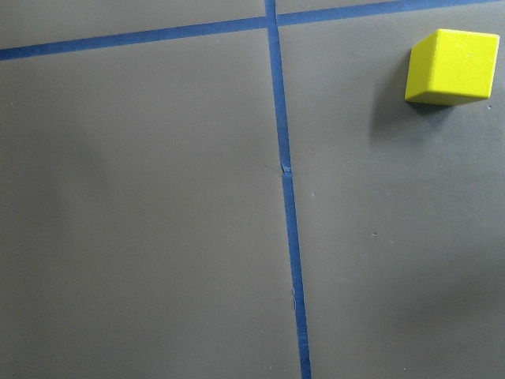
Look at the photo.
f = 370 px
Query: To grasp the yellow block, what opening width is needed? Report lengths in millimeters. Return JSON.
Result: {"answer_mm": 65}
